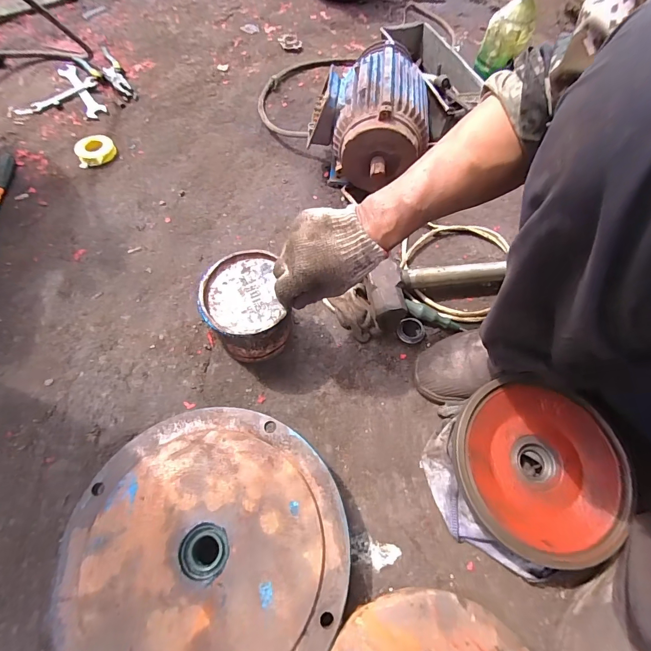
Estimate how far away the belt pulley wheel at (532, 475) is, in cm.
43.4
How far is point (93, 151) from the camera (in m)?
0.734
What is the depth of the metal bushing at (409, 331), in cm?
57.2
